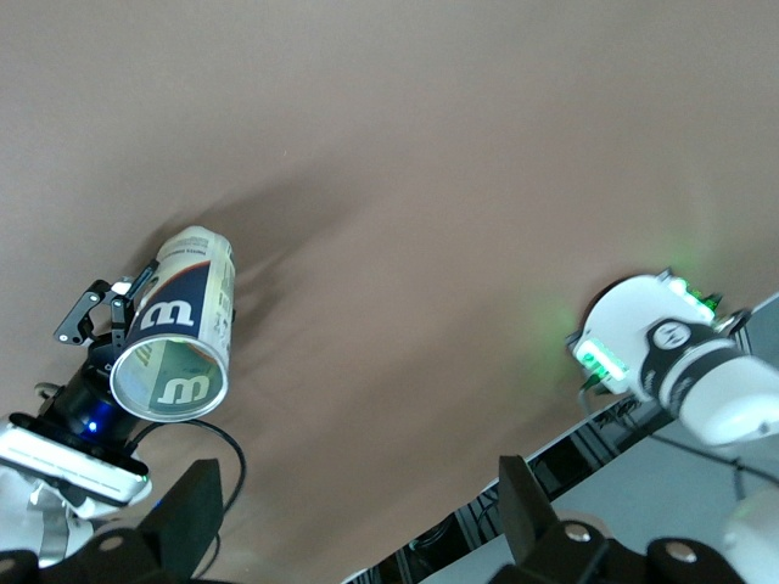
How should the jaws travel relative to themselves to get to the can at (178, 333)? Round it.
0.14 meters to the left, 0.01 meters up and 0.16 meters forward
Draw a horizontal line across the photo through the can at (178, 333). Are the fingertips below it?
yes
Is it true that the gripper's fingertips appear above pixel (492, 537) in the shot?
yes
